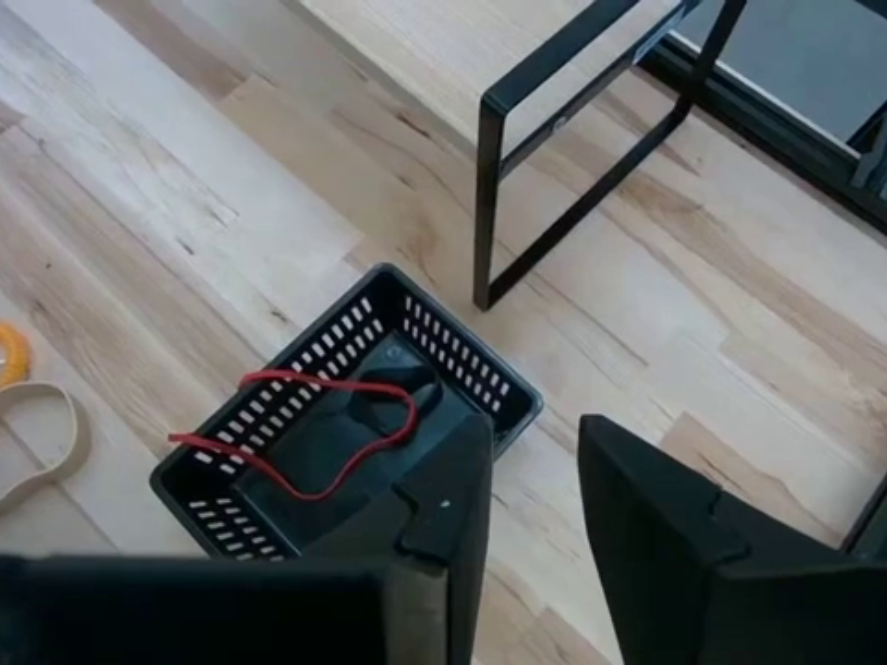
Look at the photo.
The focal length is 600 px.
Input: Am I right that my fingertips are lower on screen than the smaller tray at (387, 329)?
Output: yes
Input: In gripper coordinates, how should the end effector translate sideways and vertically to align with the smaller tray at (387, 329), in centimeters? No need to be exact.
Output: left 6, then down 6
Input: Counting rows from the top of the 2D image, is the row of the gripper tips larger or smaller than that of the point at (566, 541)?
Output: smaller
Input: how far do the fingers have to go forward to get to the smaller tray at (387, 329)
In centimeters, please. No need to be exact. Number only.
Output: 23
